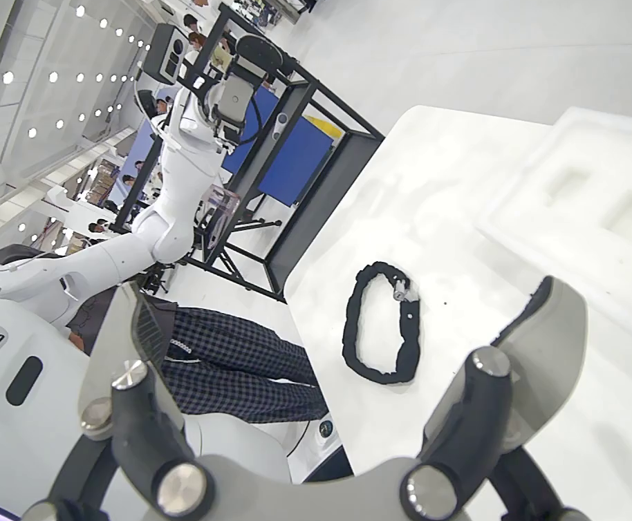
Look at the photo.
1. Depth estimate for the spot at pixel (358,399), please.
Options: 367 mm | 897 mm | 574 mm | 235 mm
574 mm
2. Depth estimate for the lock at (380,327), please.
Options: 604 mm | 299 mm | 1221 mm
604 mm
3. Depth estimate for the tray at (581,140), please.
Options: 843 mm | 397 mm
397 mm
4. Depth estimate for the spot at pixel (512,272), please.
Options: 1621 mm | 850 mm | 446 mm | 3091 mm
446 mm
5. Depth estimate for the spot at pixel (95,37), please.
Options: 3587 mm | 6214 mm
6214 mm
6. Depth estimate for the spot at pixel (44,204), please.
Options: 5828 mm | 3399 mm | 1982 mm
5828 mm
